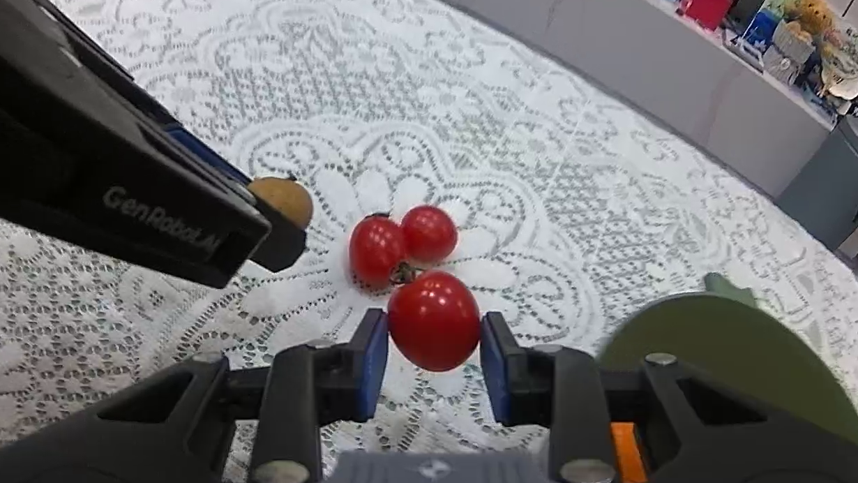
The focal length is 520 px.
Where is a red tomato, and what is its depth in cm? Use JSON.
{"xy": [434, 314], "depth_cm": 14.5}
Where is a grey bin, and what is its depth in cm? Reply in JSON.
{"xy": [852, 169], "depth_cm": 103.9}
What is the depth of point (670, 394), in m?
0.076
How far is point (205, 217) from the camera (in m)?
0.090
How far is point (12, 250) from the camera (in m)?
0.194
